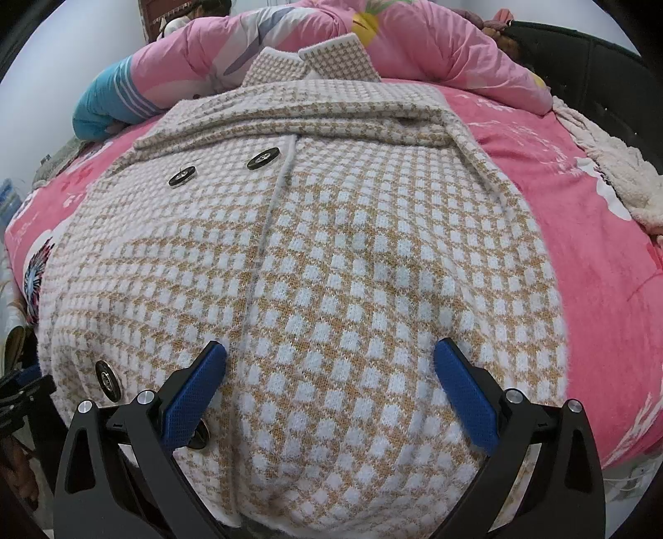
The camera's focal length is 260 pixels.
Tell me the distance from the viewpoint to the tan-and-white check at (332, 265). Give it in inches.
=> About 4.8 in.
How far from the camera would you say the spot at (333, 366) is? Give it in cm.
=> About 9.7 cm.
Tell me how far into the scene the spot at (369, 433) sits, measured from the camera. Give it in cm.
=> About 8.6 cm.
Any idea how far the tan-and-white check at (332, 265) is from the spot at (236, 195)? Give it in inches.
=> About 3.2 in.
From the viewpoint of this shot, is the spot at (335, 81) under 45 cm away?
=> Yep.
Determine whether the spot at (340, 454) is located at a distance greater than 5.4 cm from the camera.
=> Yep.
